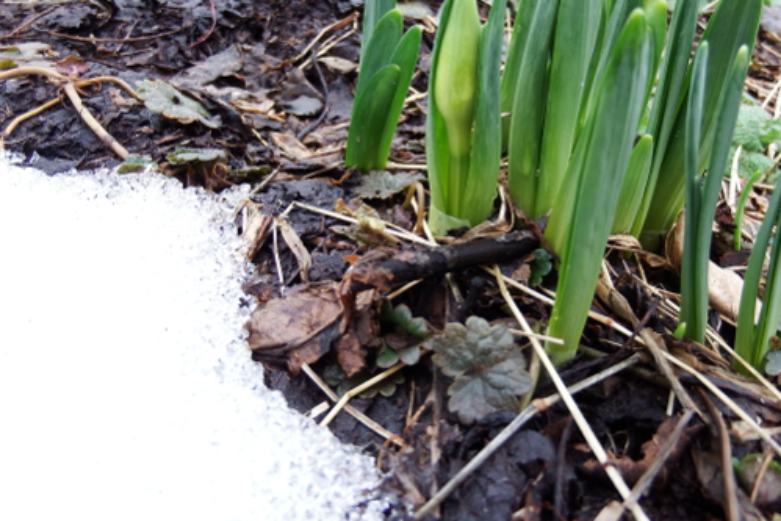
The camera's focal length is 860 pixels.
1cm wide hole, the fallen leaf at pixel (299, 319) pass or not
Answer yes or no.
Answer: No.
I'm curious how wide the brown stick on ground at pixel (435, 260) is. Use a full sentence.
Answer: A gripper closing on the brown stick on ground at pixel (435, 260) needs an opening of about 1cm.
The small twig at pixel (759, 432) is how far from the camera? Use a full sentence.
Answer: The z-distance from the camera to the small twig at pixel (759, 432) is 24cm.
